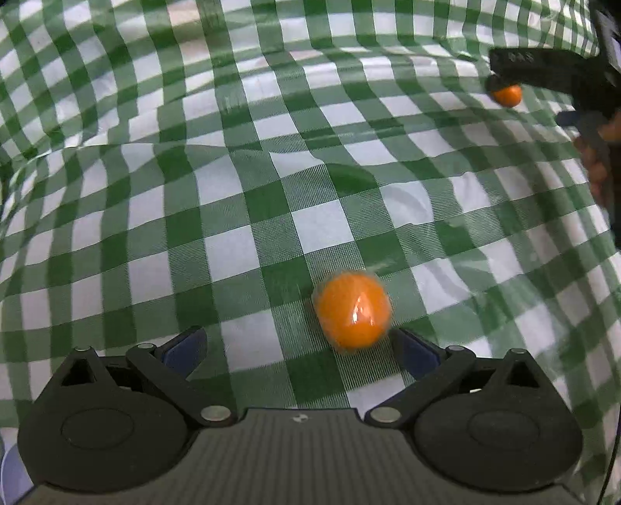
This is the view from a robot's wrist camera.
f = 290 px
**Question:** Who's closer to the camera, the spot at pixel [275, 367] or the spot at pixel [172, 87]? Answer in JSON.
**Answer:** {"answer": "spot at pixel [275, 367]"}

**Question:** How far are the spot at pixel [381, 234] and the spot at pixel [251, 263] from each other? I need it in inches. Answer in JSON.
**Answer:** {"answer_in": 3.3}

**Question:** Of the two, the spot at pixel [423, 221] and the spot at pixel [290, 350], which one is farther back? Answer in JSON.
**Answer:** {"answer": "spot at pixel [423, 221]"}

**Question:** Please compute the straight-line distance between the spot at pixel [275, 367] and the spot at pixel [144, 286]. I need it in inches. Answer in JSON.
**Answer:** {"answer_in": 4.0}

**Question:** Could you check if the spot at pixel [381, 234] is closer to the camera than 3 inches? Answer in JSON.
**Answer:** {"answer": false}

